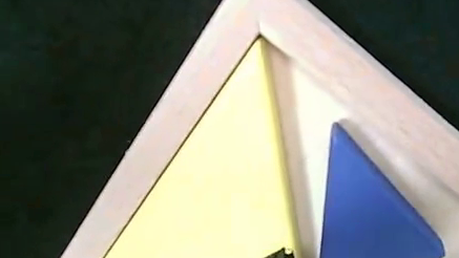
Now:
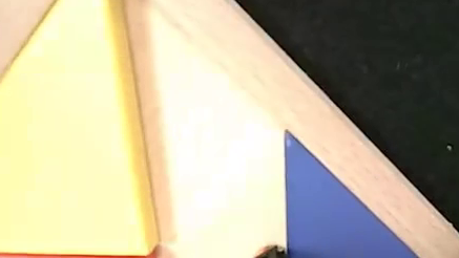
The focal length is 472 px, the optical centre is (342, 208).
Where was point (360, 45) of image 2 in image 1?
[457, 80]
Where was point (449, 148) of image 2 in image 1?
out of view
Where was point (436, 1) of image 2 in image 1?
out of view
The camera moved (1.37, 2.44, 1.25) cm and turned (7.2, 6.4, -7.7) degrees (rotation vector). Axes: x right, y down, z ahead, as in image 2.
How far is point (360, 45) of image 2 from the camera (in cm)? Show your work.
Match in image 1: (457, 80)
Lens distortion: small
Without the rotation = (457, 80) rotated by (-7.2, -6.4, 7.7) degrees = (412, 156)
Shift in y = 156 - 45 = 111 px
Pixels from centre = 156 - 208 = -52 px
Depth = (focal length · move down - pixels from centre · move ahead) / shift = (472 · 2.44 - (-52) · 1.25) / 111 = (1151.68 - (-65)) / 111 = 1216.68 / 111 = 11.0 cm
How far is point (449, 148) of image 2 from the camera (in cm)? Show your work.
Match in image 1: out of view, so can't triangulate
Estimated depth ≈ 12.0 cm
